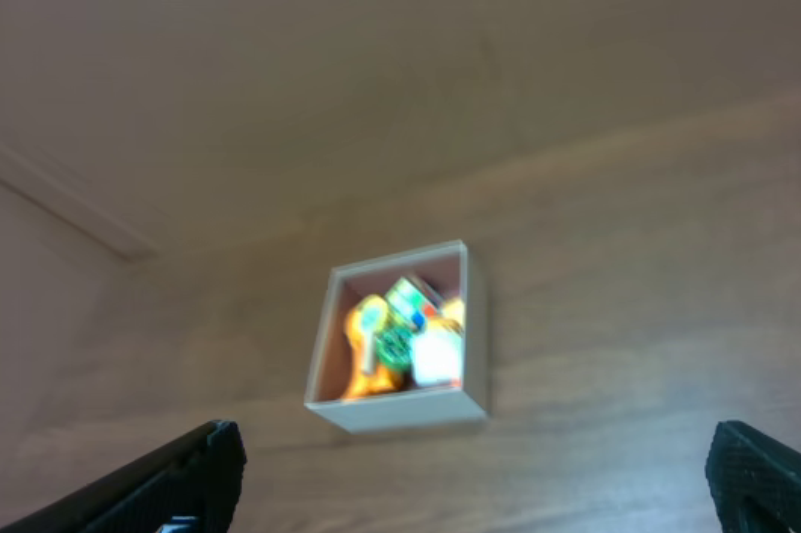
width across the box (mm): 213
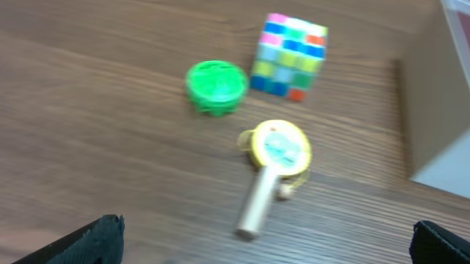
width across the colourful cube (mm): 59
